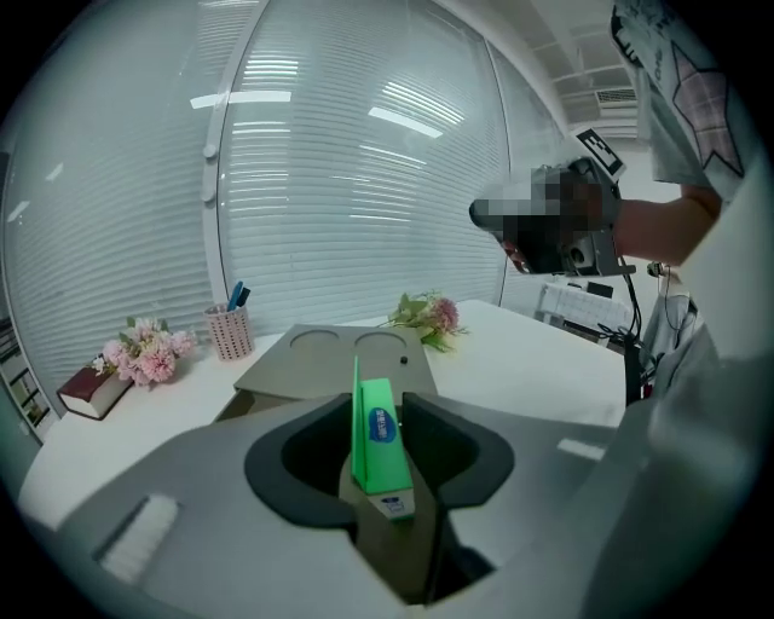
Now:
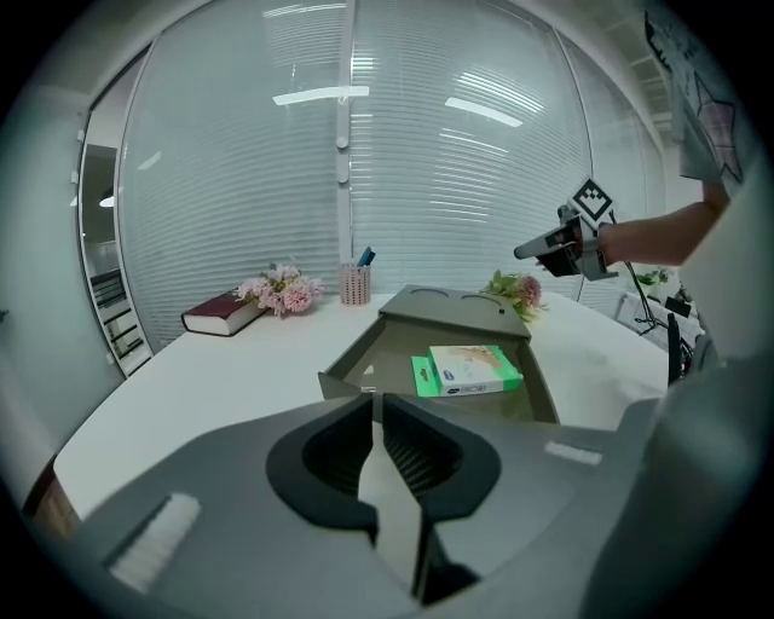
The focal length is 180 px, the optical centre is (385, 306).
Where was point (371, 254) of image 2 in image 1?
[245, 291]
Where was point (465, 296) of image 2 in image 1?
[361, 337]
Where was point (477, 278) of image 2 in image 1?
[388, 298]
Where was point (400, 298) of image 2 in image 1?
[275, 352]
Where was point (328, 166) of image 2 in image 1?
[194, 182]
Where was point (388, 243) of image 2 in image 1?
[274, 271]
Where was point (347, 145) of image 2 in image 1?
[217, 154]
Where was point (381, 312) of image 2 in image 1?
[238, 386]
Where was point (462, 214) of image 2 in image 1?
[363, 228]
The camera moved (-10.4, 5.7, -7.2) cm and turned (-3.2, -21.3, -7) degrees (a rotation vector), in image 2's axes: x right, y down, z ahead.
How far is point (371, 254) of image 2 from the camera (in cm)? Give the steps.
Same point in image 1: (245, 291)
Lens distortion: too large to triangulate
Depth ≈ 43.8 cm
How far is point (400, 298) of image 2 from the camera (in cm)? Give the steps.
Same point in image 1: (275, 352)
Lens distortion: too large to triangulate
Depth ≈ 35.6 cm
